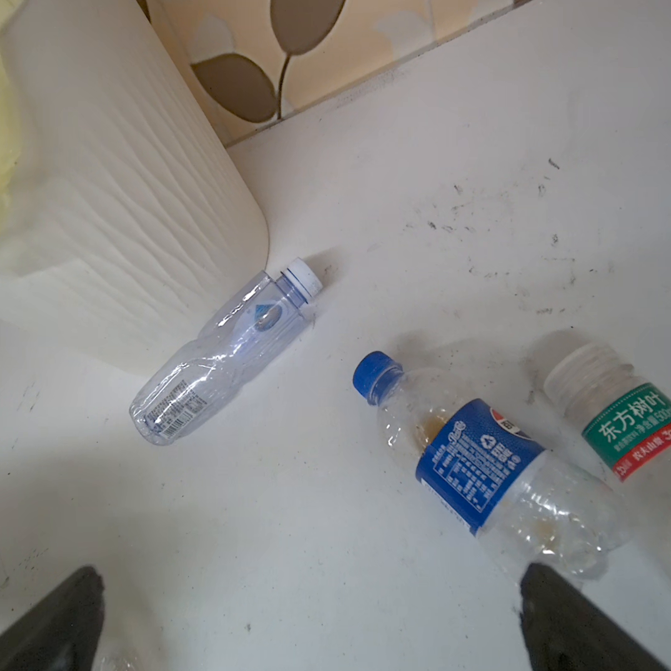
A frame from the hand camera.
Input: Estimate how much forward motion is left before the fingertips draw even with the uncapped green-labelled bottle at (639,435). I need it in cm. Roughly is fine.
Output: 10 cm.
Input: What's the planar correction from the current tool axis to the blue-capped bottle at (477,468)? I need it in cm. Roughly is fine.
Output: Right 8 cm / down 5 cm.
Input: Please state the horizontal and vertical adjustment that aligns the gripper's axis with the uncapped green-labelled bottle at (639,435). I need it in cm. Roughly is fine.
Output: Right 15 cm / down 3 cm.
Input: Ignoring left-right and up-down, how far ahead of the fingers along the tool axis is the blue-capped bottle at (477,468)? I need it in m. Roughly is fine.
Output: 0.10 m.
